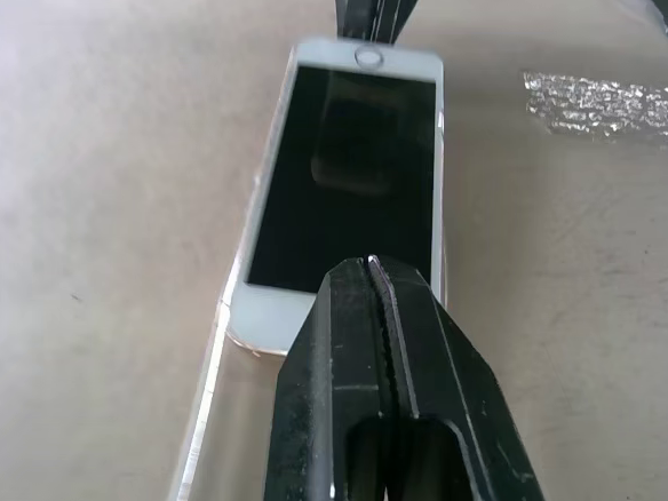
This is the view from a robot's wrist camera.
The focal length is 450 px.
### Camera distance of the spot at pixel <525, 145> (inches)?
about 6.5in

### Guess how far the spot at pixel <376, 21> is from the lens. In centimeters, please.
about 16.8cm

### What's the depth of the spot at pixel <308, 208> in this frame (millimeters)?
about 127mm

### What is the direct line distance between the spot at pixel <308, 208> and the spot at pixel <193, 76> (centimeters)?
about 9.9cm

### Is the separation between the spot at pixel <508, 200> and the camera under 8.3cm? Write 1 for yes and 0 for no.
0

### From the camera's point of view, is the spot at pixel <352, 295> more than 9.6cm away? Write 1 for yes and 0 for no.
0

